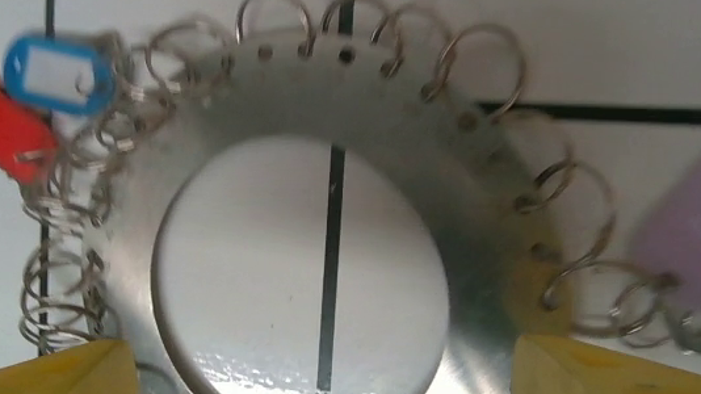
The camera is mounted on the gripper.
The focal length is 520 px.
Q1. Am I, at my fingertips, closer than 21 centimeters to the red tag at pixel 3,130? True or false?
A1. true

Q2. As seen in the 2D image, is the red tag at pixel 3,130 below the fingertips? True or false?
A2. false

